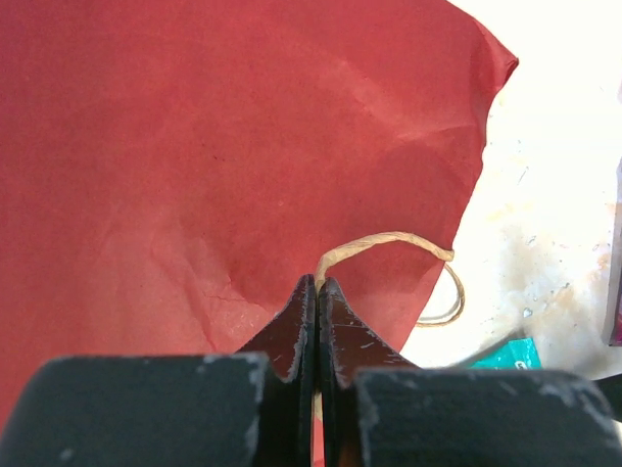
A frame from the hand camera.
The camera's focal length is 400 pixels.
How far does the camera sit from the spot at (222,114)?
11.8 inches, roughly.
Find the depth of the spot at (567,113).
About 13.4 inches from the camera.
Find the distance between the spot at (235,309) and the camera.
11.8 inches.
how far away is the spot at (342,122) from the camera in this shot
Close to 12.4 inches.
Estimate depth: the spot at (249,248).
It's 11.9 inches away.
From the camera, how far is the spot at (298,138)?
Close to 12.1 inches.
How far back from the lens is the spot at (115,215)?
Roughly 11.3 inches.
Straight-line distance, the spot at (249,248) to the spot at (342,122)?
Straight line: 4.8 inches.
